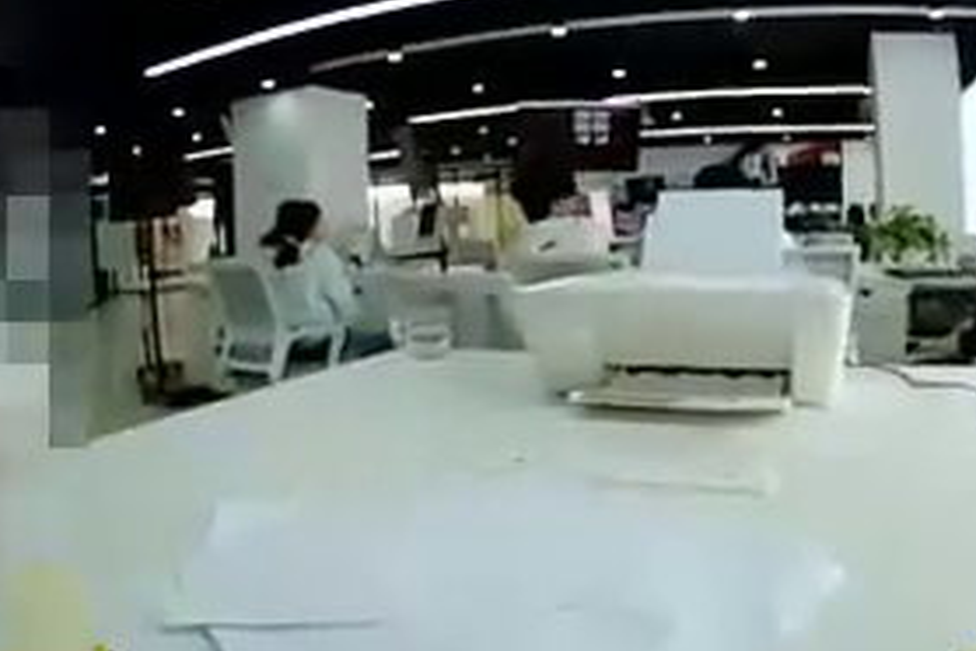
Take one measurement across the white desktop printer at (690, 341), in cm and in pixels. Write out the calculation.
Physical size ~ 40.6 cm
Opposite edges: (525, 338), (843, 345)
Size in pixels = sqrt((843 - 525)**2 + (345 - 338)**2) = 318 px
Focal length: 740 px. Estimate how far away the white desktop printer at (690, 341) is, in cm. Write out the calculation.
Distance = focal length * physical size / size in pixels = 740 * 40.6 / 318 = 94.5 cm
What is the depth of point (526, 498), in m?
0.60
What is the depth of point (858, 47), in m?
5.43
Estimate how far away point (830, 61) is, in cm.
553.8
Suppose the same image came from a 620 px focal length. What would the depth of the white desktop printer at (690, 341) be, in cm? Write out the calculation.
Distance = focal length * physical size / size in pixels = 620 * 40.6 / 318 = 79.2 cm
